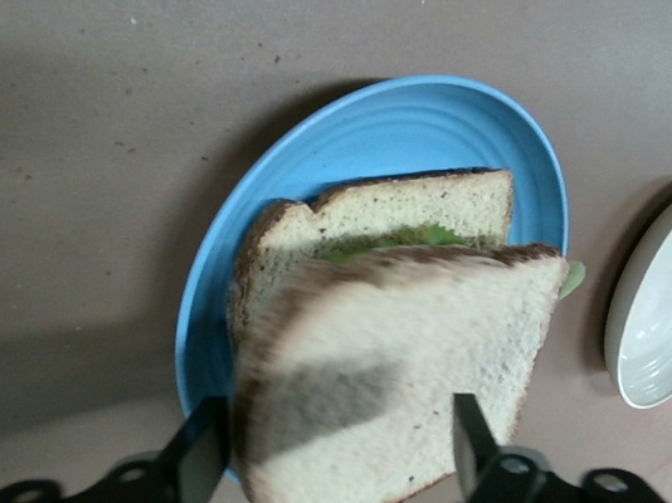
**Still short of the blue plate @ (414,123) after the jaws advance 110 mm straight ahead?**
nope

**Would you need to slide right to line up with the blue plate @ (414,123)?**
yep

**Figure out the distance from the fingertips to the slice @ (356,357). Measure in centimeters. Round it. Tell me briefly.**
The straight-line distance between the gripper tips and the slice @ (356,357) is 2 cm.

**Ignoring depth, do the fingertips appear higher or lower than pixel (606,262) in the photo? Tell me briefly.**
In the photo, the fingertips appear lower than pixel (606,262).

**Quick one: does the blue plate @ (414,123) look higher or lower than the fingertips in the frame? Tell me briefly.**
In the frame, the blue plate @ (414,123) appears higher than the fingertips.

